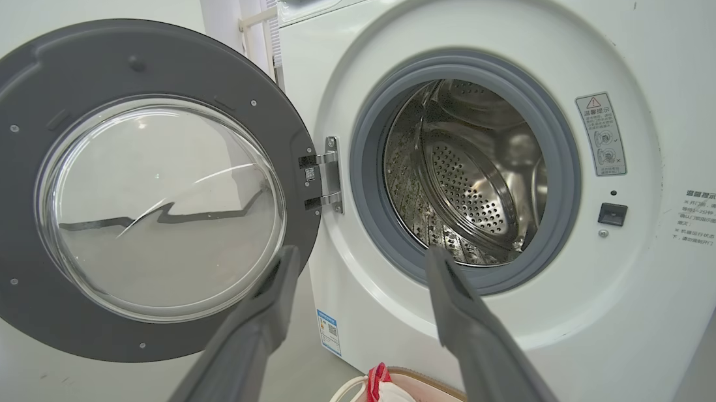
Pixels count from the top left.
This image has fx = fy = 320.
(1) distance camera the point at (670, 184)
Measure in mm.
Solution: About 269 millimetres.
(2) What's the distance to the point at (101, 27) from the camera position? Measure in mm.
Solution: About 324 millimetres.
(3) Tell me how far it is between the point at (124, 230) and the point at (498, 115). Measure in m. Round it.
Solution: It's about 0.67 metres.
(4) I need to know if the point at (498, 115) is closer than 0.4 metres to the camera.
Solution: No.
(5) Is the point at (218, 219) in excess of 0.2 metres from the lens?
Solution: Yes.
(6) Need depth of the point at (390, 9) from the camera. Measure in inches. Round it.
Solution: Its depth is about 15 inches.
